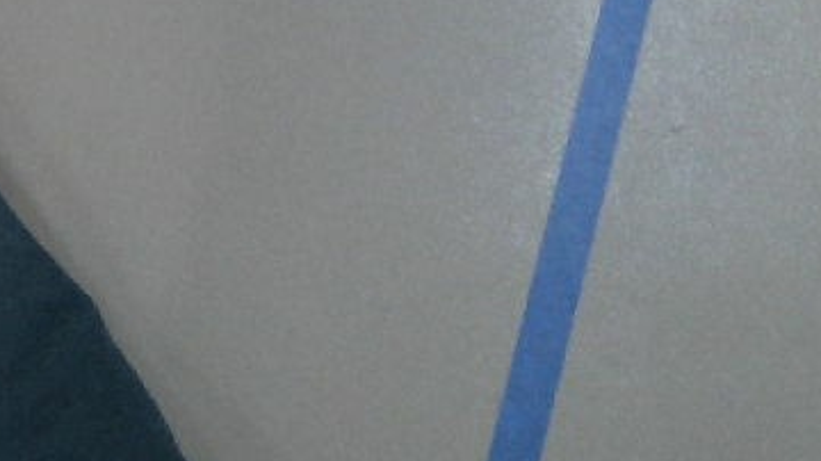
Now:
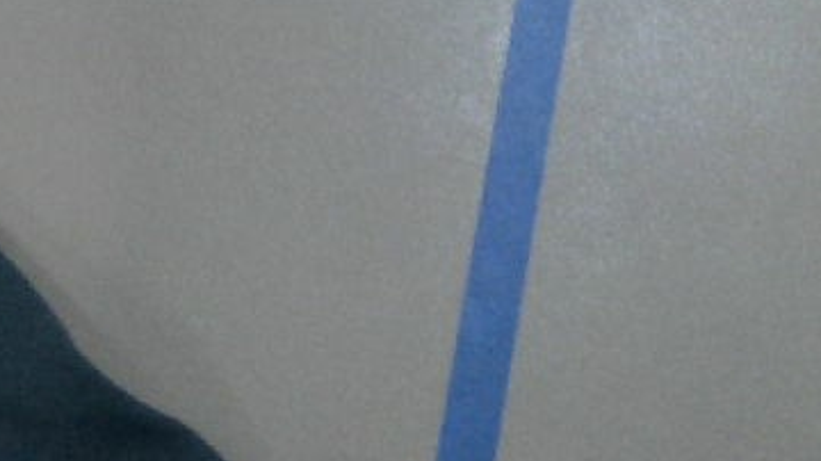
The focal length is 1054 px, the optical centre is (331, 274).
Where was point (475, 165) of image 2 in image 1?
[521, 283]
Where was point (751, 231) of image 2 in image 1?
[758, 362]
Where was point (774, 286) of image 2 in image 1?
[775, 412]
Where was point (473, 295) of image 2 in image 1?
[510, 397]
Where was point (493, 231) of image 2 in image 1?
[532, 343]
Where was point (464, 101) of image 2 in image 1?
[515, 227]
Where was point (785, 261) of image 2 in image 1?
[787, 391]
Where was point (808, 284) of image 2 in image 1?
[806, 413]
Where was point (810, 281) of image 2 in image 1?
[808, 411]
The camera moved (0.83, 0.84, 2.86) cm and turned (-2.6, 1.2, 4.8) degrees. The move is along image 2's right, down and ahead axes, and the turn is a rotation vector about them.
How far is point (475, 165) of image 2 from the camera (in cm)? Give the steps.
Same point in image 1: (521, 283)
Lens distortion: small
Corrected for the turn = (521, 283) rotated by (2.6, -1.2, -4.8) degrees = (497, 220)
Parallax in y = 220 − 165 = 55 px
Pixels from centre = 220 − 274 = -54 px
Depth = (focal length × move down − pixels from centre × move ahead) / parallax = (1054 × 0.84 − (-54) × 2.86) / 55 = (885.36 − (-154.44)) / 55 = 1039.8 / 55 = 18.9 cm
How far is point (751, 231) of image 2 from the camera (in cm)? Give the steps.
Same point in image 1: (758, 362)
Lens distortion: small
Corrected for the turn = (758, 362) rotated by (2.6, -1.2, -4.8) degrees = (736, 279)
Parallax in y = 279 − 231 = 48 px
Pixels from centre = 279 − 274 = 5 px
Depth = (focal length × move down − pixels from centre × move ahead) / parallax = (1054 × 0.84 − 5 × 2.86) / 48 = (885.36 − 14.3) / 48 = 871.06 / 48 = 18.1 cm
